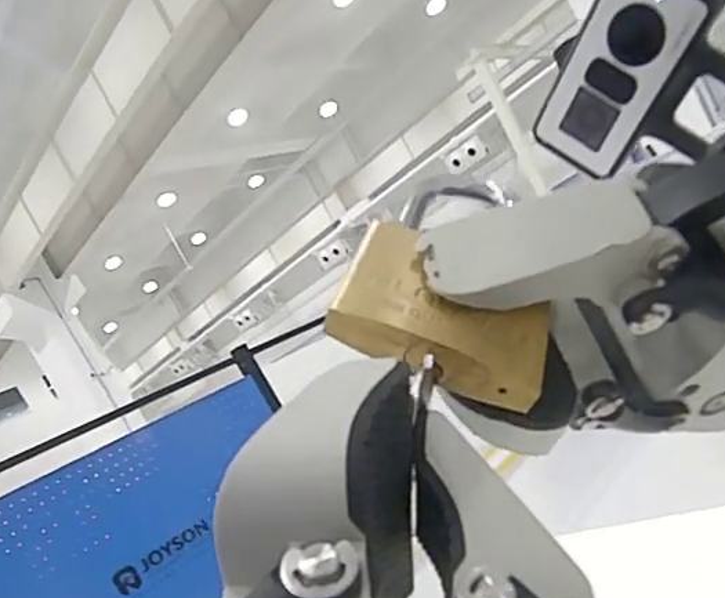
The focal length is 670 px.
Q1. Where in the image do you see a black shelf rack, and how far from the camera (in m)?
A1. Not in the image.

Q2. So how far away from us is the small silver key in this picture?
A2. 0.13 m.

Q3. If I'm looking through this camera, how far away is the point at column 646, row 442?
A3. 2.68 m.

